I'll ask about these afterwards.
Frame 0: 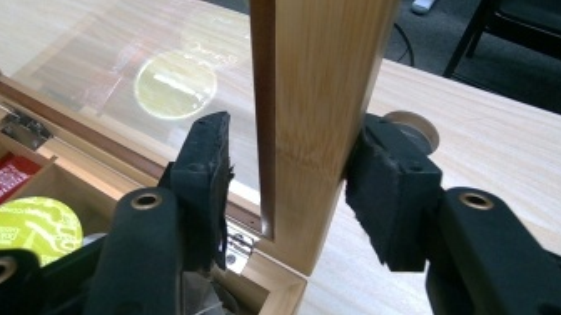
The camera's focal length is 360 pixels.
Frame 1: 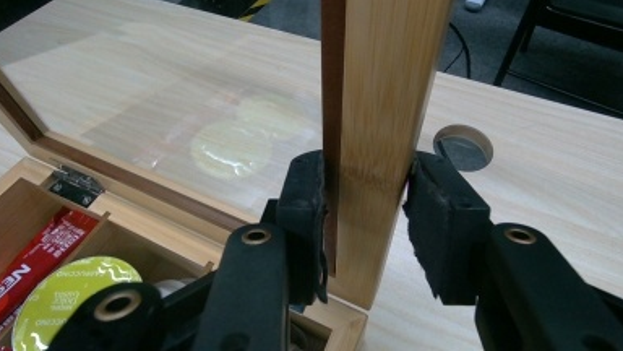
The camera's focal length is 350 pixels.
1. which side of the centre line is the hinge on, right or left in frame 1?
left
